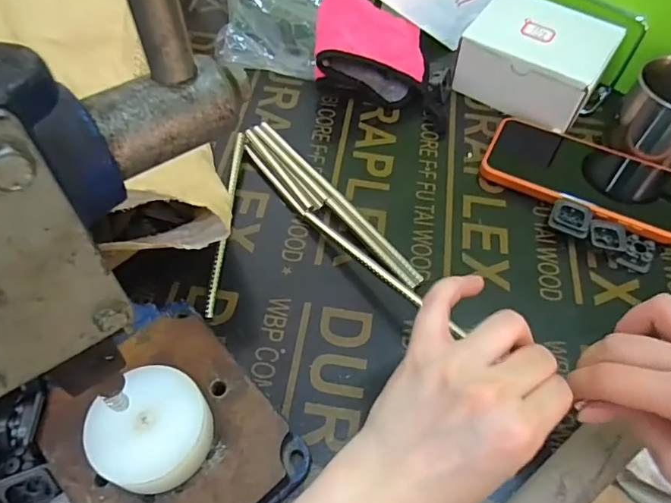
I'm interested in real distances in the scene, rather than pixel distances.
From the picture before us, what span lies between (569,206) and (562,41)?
151 mm

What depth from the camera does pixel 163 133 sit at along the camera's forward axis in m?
0.15

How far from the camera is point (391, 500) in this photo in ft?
0.77

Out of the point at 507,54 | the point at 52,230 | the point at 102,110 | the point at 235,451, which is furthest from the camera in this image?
the point at 507,54

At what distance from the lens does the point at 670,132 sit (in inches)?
16.78

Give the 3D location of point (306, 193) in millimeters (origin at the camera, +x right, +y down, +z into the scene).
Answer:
(-24, -47, 407)

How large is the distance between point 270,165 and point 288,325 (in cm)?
14.3

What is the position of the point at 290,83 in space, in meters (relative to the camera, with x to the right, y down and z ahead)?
(-0.044, -0.163, 0.491)

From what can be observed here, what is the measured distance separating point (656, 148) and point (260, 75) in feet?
1.20

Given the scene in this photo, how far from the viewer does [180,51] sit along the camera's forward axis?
5.92 inches

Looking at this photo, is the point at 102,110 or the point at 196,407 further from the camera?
the point at 196,407

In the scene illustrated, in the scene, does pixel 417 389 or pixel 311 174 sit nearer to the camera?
pixel 417 389

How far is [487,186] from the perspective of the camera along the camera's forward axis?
434mm

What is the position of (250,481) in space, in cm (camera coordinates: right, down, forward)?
(-4.6, 12.4, 27.2)

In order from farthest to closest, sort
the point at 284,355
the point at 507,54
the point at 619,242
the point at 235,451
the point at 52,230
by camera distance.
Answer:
the point at 507,54 → the point at 619,242 → the point at 284,355 → the point at 235,451 → the point at 52,230

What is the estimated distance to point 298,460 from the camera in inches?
11.90

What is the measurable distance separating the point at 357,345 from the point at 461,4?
36.8 centimetres

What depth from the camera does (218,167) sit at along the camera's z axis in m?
0.43

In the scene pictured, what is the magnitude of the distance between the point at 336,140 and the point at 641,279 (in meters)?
0.27

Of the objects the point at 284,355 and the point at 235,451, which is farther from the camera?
the point at 284,355

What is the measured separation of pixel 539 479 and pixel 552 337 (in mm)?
100

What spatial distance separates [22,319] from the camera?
0.458 ft

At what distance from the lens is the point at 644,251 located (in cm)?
38.5
